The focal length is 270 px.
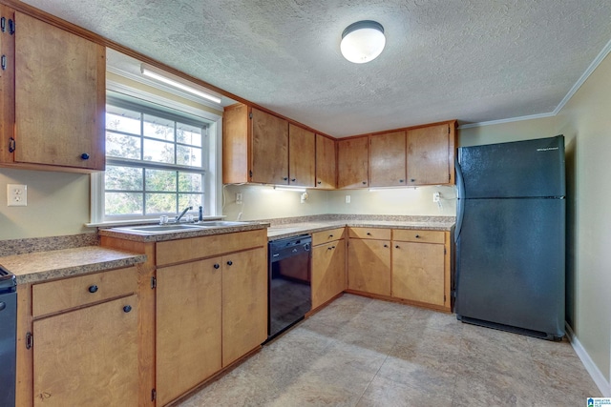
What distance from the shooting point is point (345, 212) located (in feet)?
14.2

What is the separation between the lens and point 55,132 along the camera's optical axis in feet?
4.71

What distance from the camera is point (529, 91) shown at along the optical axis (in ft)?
7.74

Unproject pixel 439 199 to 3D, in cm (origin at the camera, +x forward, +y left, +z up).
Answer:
(354, -173, 5)

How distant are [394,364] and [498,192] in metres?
1.85

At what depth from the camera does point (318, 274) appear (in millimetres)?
3025

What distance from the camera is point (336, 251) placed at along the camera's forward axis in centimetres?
336

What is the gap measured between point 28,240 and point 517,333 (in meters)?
3.82

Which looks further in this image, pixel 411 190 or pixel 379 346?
pixel 411 190

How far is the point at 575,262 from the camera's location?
7.63 ft

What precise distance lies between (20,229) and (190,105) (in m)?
1.50

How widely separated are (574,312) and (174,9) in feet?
11.9

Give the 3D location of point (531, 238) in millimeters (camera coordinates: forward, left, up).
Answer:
(2473, -2041, -319)

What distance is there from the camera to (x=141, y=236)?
1.53m

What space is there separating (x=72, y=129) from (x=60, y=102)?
0.46 feet

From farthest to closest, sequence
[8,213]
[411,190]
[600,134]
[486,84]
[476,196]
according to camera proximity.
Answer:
[411,190], [476,196], [486,84], [600,134], [8,213]

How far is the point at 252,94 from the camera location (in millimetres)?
2436

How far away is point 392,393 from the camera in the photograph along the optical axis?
175 cm

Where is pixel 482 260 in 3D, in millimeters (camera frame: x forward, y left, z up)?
(2682, -1736, -562)

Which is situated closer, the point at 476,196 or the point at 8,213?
the point at 8,213

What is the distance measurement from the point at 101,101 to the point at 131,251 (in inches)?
35.3

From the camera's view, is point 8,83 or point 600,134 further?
point 600,134

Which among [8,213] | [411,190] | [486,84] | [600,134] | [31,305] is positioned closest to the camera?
[31,305]
